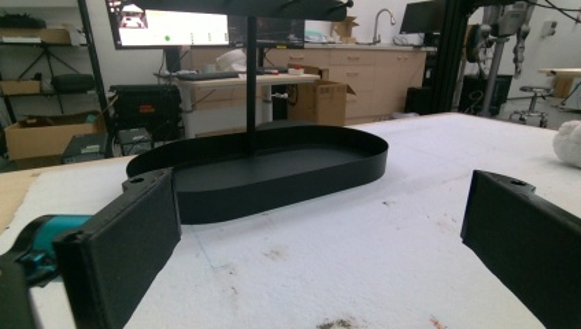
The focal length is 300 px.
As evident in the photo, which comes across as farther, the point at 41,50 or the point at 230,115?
the point at 41,50

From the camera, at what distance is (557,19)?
3.60 m

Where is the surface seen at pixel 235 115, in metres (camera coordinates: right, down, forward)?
(-0.376, -0.327, 2.055)

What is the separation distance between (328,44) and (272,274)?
2.95 meters

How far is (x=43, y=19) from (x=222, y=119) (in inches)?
67.75

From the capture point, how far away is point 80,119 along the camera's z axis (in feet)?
7.39

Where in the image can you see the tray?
(274, 170)

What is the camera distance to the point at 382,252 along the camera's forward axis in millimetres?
214

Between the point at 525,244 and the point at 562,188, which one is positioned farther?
the point at 562,188

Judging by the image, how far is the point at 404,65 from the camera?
3408 mm

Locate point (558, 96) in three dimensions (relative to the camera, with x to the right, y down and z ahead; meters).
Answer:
(3.073, -0.760, 3.363)

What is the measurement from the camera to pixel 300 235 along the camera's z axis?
233 millimetres

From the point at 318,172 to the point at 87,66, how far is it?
3.06 metres

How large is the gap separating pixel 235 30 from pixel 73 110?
71.96 inches

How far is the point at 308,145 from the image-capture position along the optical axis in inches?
17.30

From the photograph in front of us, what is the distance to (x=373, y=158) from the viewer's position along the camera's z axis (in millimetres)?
316

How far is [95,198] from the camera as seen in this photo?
0.29 metres

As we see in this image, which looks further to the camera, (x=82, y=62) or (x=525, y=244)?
(x=82, y=62)
